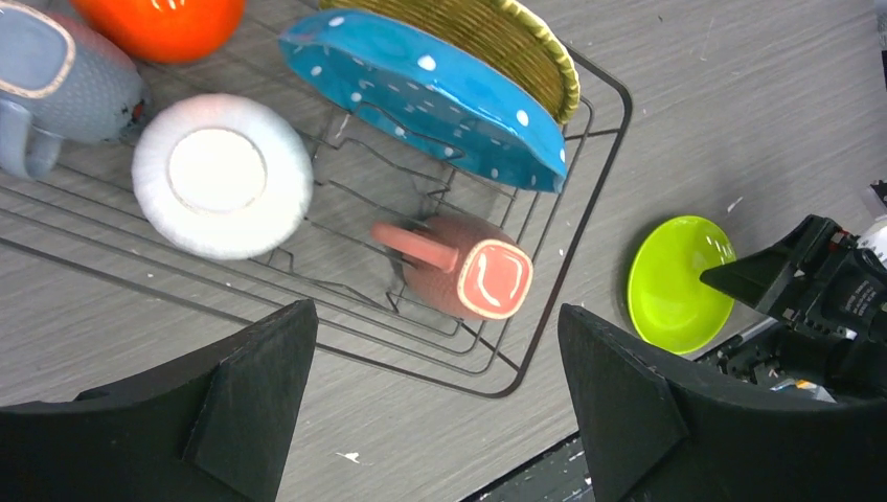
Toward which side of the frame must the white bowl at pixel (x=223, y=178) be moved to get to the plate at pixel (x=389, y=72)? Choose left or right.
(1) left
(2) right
(2) right

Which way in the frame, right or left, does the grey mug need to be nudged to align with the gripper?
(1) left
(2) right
(2) right

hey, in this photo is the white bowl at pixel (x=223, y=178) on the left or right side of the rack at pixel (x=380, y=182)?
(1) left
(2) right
(1) left

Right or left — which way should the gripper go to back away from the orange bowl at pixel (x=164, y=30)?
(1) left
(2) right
(2) right

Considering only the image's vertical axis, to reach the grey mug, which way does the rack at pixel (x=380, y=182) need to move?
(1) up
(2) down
(1) up

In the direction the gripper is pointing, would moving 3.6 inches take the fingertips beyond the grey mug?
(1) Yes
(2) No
(2) No

